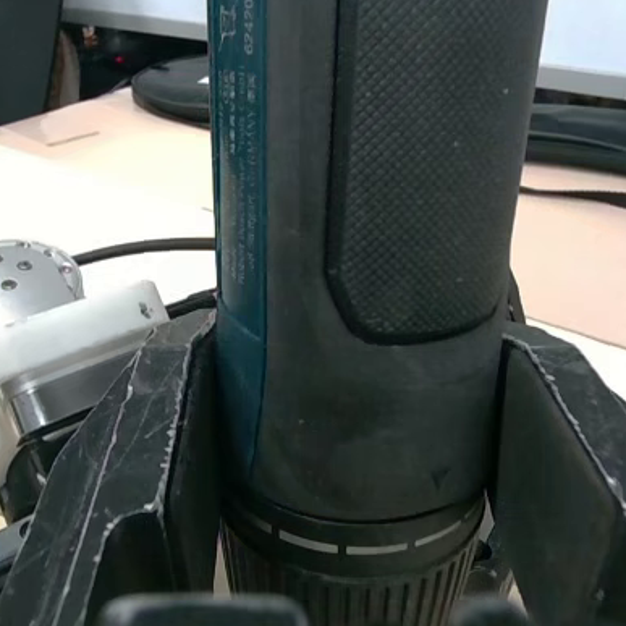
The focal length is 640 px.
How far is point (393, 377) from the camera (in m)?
0.070
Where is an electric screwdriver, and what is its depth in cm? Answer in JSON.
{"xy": [380, 0], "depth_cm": 5.9}
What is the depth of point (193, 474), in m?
0.066
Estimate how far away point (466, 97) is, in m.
0.063
